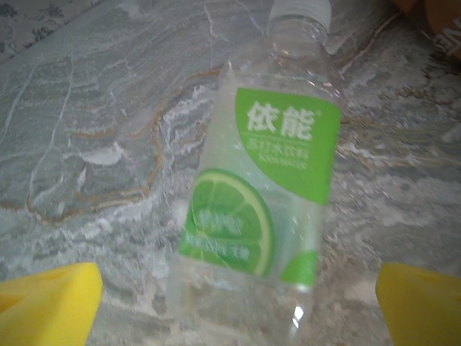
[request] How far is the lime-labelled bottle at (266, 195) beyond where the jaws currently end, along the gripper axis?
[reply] 2.3 cm
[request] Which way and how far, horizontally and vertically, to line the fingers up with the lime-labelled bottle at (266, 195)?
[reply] 1.1 cm right and 1.9 cm up
